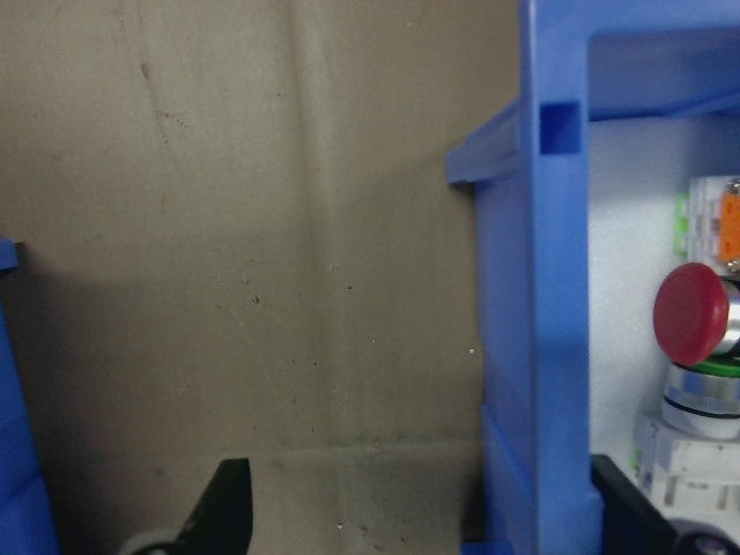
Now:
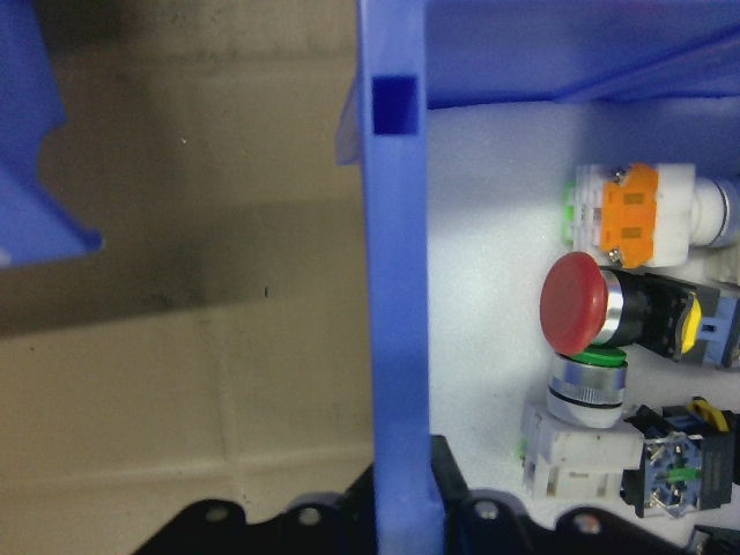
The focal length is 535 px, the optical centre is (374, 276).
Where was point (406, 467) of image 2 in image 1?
moved
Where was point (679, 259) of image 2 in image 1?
out of view
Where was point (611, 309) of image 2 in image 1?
moved
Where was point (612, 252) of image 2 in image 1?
moved
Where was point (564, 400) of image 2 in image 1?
moved
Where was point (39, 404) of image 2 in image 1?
out of view
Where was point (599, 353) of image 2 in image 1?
moved
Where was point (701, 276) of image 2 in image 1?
out of view
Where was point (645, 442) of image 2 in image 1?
out of view
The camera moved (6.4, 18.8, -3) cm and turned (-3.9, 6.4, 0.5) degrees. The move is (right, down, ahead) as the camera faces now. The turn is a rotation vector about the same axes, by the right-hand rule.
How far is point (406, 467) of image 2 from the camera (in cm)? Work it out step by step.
Same point in image 1: it moved, so can't triangulate
Estimated depth ≈ 10.3 cm
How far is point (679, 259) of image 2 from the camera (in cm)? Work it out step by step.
Same point in image 1: out of view, so can't triangulate
Estimated depth ≈ 19.8 cm
